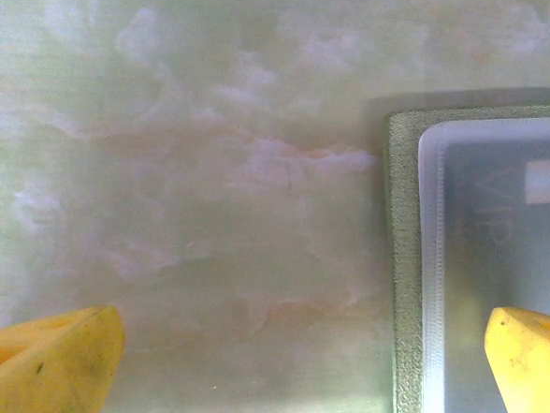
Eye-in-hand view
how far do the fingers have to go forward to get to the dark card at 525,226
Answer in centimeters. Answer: 1.5 centimeters.
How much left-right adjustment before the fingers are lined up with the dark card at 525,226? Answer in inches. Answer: 2.4 inches right.
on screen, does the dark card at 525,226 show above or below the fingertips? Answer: Above.
